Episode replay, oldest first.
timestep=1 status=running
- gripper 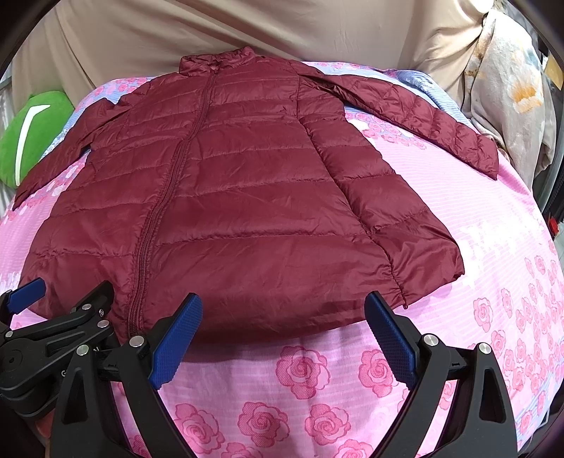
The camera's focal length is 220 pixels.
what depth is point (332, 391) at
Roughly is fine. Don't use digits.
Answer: Twelve centimetres.
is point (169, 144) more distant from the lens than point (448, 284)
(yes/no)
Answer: Yes.
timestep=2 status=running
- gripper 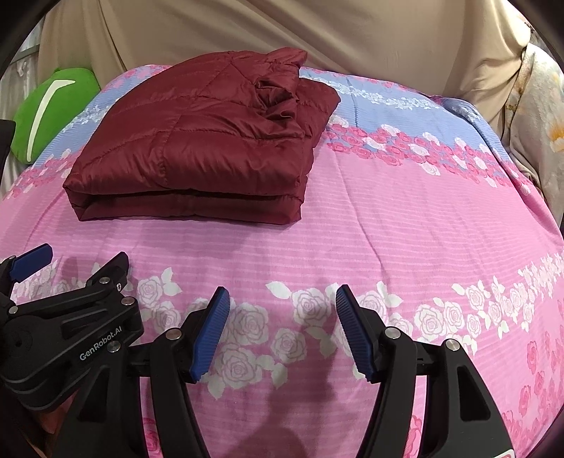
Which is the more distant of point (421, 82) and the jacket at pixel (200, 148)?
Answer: Point (421, 82).
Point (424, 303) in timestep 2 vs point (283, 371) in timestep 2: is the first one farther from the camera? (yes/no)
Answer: Yes.
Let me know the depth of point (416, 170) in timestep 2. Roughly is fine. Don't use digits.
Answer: Twenty-five centimetres.
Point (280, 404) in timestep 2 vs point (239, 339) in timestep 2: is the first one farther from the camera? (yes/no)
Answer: No.
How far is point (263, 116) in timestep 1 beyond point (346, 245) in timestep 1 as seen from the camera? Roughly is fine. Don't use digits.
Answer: Fourteen centimetres.
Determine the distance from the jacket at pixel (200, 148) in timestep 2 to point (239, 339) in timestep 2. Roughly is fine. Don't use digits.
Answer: Twelve centimetres.
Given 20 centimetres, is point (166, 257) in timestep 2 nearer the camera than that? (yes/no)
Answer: Yes.
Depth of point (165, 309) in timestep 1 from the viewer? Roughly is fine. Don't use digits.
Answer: Thirteen centimetres.
